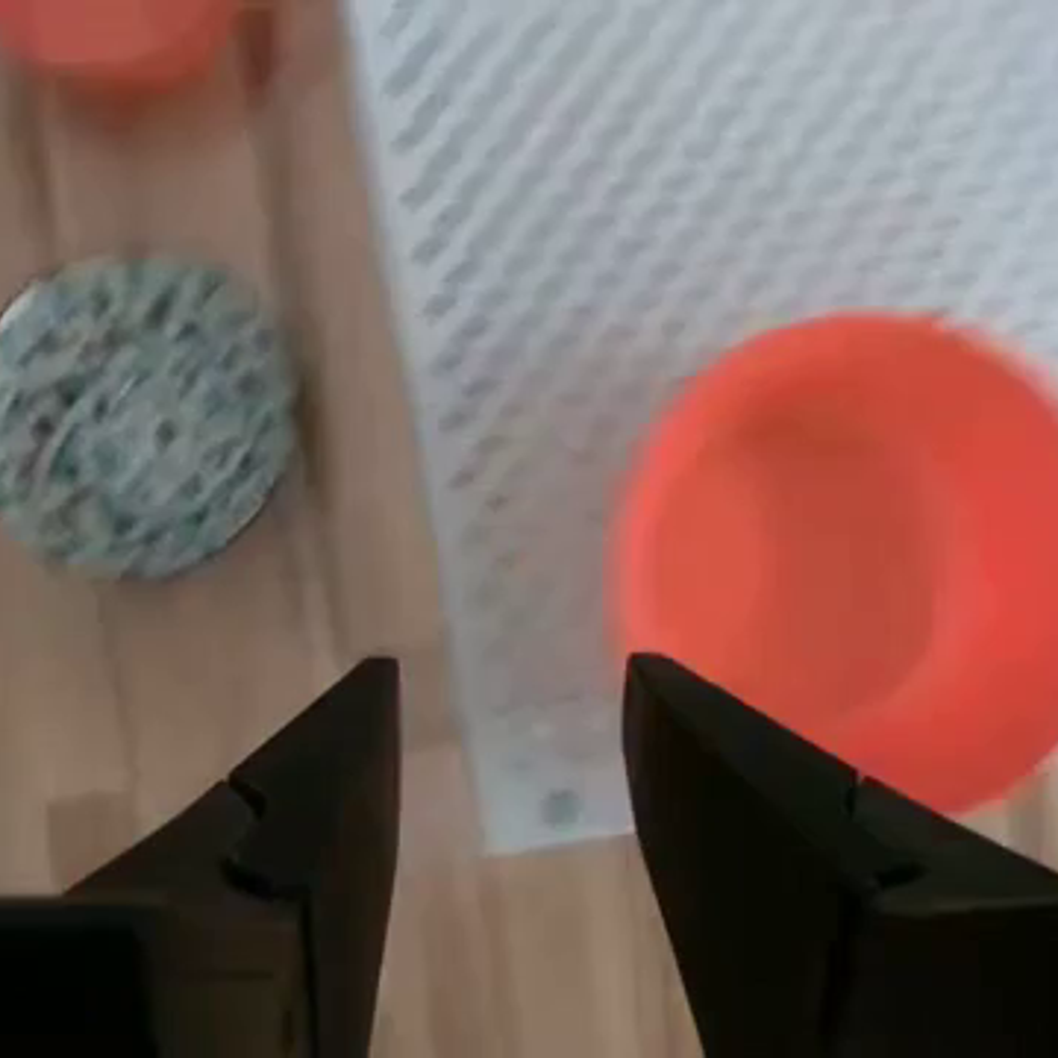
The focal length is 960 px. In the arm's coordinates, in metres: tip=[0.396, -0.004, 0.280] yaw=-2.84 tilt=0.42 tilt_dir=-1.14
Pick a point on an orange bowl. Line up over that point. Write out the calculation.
Orange bowl: pixel (868, 562)
Where the gripper would land: (502, 632)
Offset right in the picture ≈ 0.097 m
Offset up in the picture ≈ 0.019 m
Picture right, in the arm's axes = (cos(yaw), sin(yaw)) = (cos(-2.84), sin(-2.84)) = (-0.955, -0.297)
Picture up, in the arm's axes = (-sin(yaw), cos(yaw)) = (0.297, -0.955)
Move = offset right * picture right + offset up * picture up = 0.097 * (-0.955, -0.297) + 0.019 * (0.297, -0.955) = (-0.087, -0.047) m
Target = tip + move = (0.396, -0.004) + (-0.087, -0.047) = (0.309, -0.051) m
Length of the move = sqrt((-0.087)^2 + (-0.047)^2) = 0.099 m
Already lined up (within 0.02 m)? 0.099 >= 0.02, so no
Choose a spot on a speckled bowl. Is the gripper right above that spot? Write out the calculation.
Speckled bowl: pixel (130, 442)
Where the gripper would land: (502, 632)
Offset right in the picture ≈ -0.152 m
Offset up in the picture ≈ 0.073 m
Picture right, in the arm's axes = (cos(yaw), sin(yaw)) = (cos(-2.84), sin(-2.84)) = (-0.955, -0.297)
Picture up, in the arm's axes = (-sin(yaw), cos(yaw)) = (0.297, -0.955)
Move = offset right * picture right + offset up * picture up = -0.152 * (-0.955, -0.297) + 0.073 * (0.297, -0.955) = (0.167, -0.025) m
Target = tip + move = (0.396, -0.004) + (0.167, -0.025) = (0.563, -0.029) m
Length of the move = sqrt(0.167^2 + (-0.025)^2) = 0.169 m
Lined up (within 0.02 m)? 0.169 >= 0.02, so no
